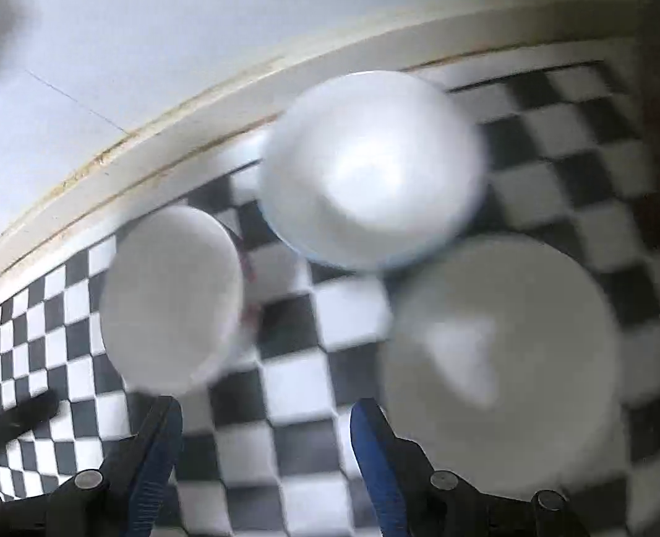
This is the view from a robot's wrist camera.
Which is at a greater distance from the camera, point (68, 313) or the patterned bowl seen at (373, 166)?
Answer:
point (68, 313)
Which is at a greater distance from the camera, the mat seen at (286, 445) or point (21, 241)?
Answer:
point (21, 241)
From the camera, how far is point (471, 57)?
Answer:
24.5 centimetres
